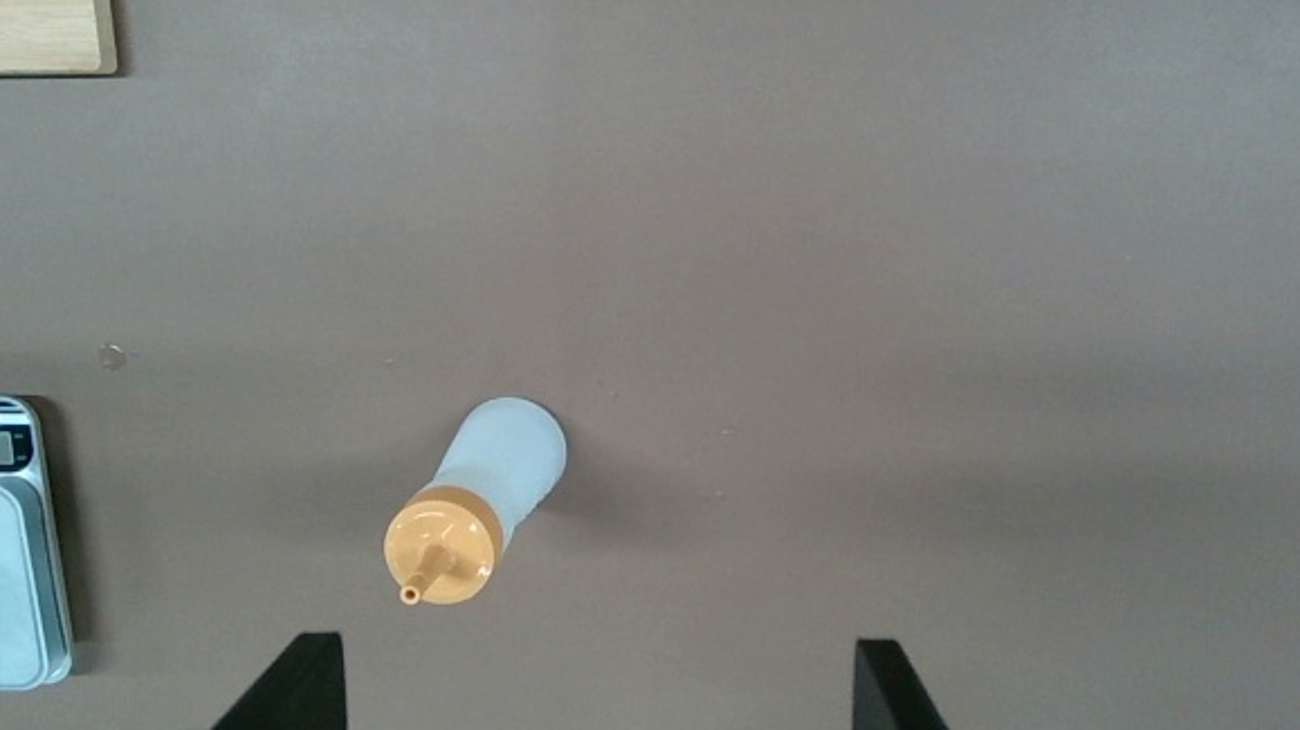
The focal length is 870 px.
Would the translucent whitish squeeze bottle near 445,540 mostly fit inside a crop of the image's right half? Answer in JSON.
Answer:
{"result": "no"}
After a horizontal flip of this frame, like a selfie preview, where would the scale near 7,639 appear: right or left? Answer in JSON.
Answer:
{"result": "right"}
